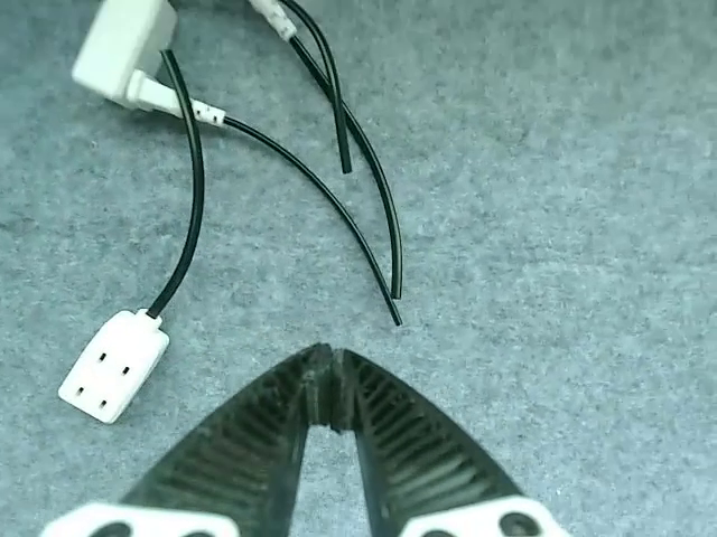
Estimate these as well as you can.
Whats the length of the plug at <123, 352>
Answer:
55 mm
